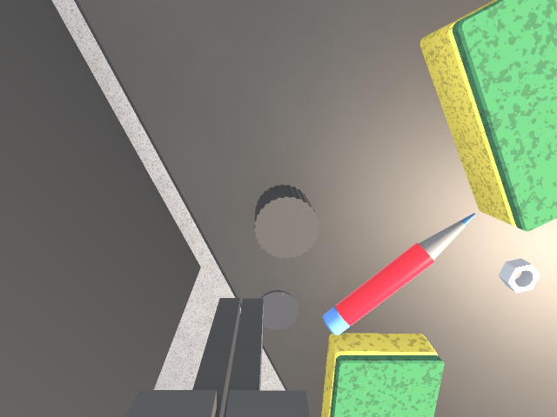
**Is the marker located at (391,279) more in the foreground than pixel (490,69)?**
no

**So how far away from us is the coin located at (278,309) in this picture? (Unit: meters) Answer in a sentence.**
From the lens, the coin located at (278,309) is about 0.196 meters away.

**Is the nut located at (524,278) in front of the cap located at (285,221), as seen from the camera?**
no

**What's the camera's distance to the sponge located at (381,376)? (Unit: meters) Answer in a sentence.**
From the lens, the sponge located at (381,376) is about 0.183 meters away.

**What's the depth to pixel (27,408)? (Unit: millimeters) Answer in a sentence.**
From the lens, pixel (27,408) is about 407 millimeters away.

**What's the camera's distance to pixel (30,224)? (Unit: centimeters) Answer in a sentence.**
From where the picture was taken, pixel (30,224) is about 52.9 centimeters away.

